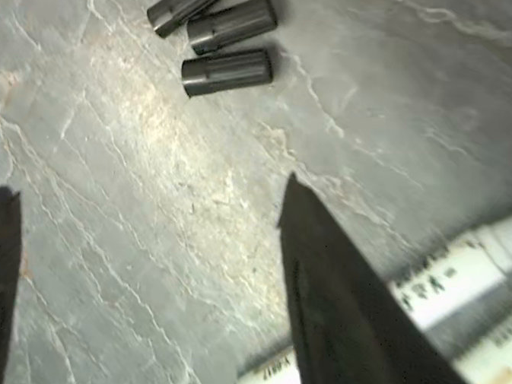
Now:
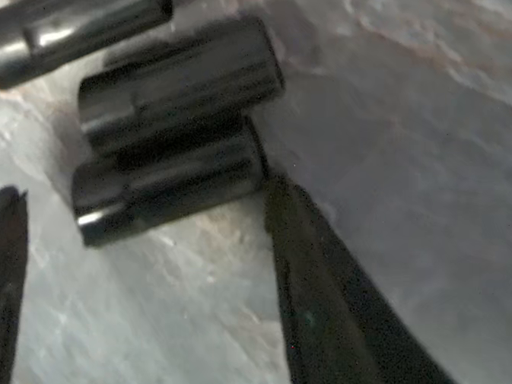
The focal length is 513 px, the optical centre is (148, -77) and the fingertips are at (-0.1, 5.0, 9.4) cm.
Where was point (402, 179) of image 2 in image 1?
[327, 36]
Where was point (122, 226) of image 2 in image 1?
[205, 89]
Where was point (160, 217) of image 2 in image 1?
[223, 87]
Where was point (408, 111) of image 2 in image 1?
[324, 2]
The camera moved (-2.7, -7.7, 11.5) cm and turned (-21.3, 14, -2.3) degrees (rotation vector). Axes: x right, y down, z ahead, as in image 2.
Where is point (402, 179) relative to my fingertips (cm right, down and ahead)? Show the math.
Match in image 1: (327, 36)
Lens distortion: small
With the camera's turn undone = (327, 36) rotated by (21.3, -14, 2.3) degrees = (192, -155)
Parallax in y = -155 - 179 = -334 px
Pixels from centre = -155 - (-77) = -78 px
Depth = (focal length · move down - pixels from centre · move ahead) / parallax = (513 · (-7.7) - (-78) · 11.5) / (-334) = (-3950.1 - (-897)) / (-334) = -3053.1 / (-334) = 9.1 cm
Right of the camera ≈ 4.5 cm
Down from the camera ≈ 4.3 cm
From the fingertips = (right, down, depth) - fingertips = (4.5, 4.3, 9.1) - (-0.1, 5.0, 9.4) = (4.6, -0.7, -0.3) cm
If I closed now, would that point be between the fingertips? maybe
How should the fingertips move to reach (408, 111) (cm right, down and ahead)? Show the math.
Match in image 1: (324, 2)
Lens distortion: small
With the camera's turn undone = (324, 2) rotated by (21.3, -14, 2.3) degrees = (193, -187)
Parallax in y = -187 - 111 = -298 px
Pixels from centre = -187 - (-77) = -110 px
Depth = (focal length · move down - pixels from centre · move ahead) / parallax = (513 · (-7.7) - (-110) · 11.5) / (-298) = (-3950.1 - (-1265)) / (-298) = -2685.1 / (-298) = 9.0 cm
Right of the camera ≈ 4.6 cm
Down from the camera ≈ 3.1 cm
From the fingertips = (right, down, depth) - fingertips = (4.6, 3.1, 9.0) - (-0.1, 5.0, 9.4) = (4.7, -1.9, -0.4) cm
If I closed now, would that point be between the fingertips? no
